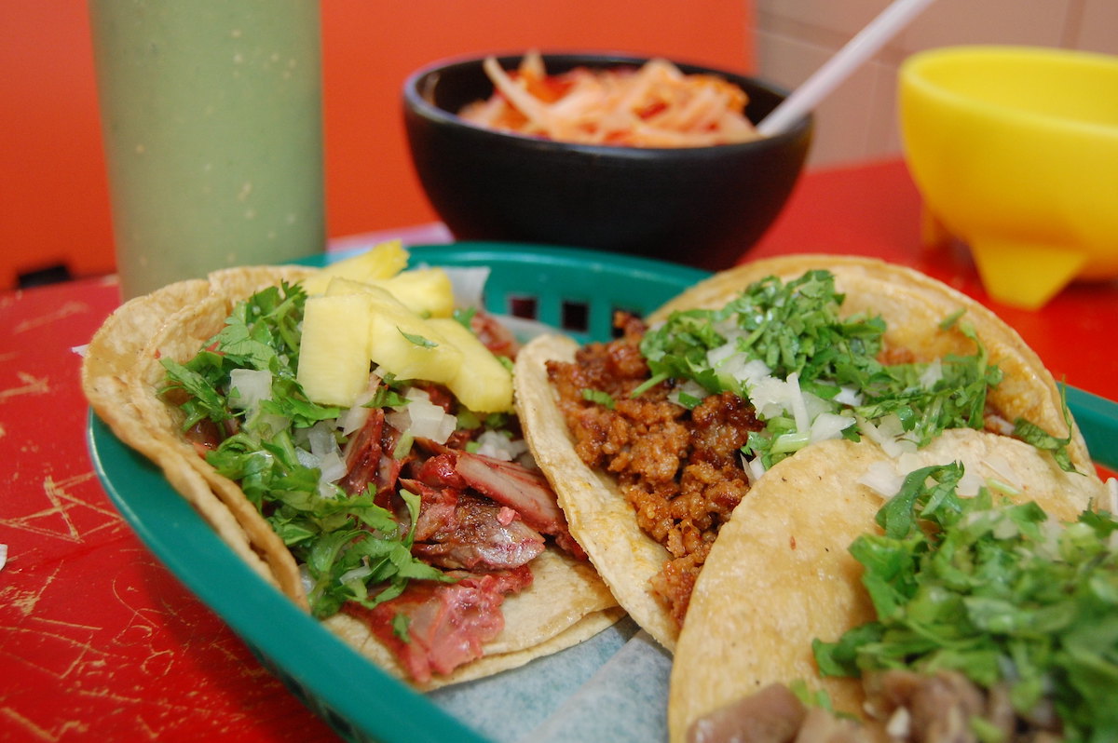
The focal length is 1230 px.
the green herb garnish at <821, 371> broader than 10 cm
No
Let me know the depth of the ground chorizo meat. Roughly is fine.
30 cm
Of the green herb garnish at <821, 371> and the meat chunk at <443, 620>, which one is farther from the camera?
The green herb garnish
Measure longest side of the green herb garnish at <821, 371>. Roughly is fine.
11 cm
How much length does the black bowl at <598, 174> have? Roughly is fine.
12 cm
